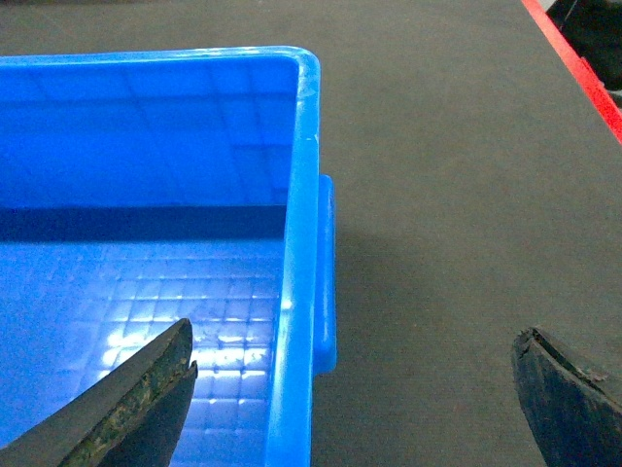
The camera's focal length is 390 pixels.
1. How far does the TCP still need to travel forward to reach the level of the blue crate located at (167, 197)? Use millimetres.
Approx. 287 mm.
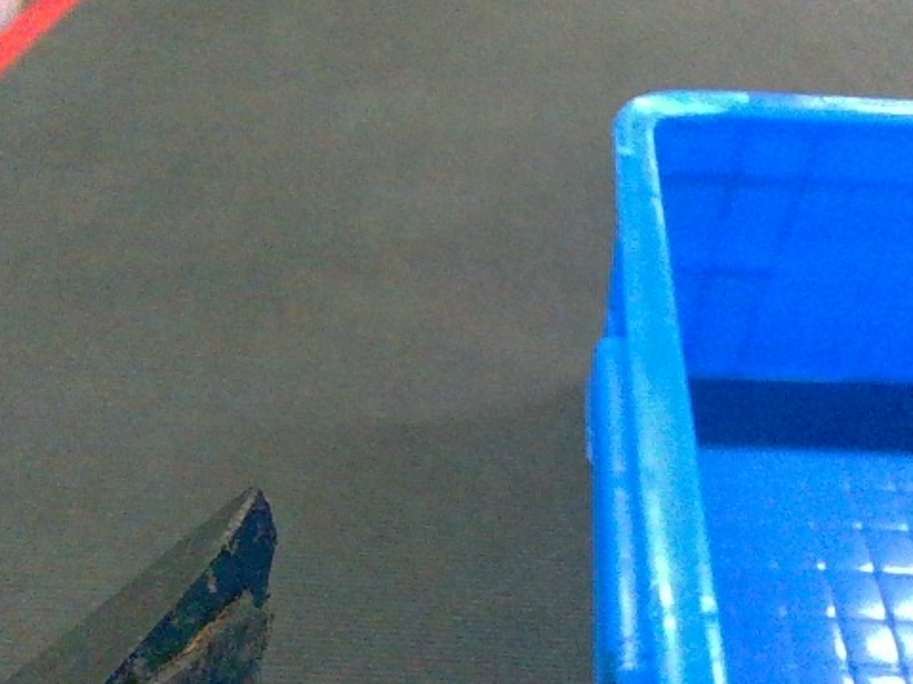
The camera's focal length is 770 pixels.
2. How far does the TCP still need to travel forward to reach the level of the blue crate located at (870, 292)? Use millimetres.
Approx. 244 mm.
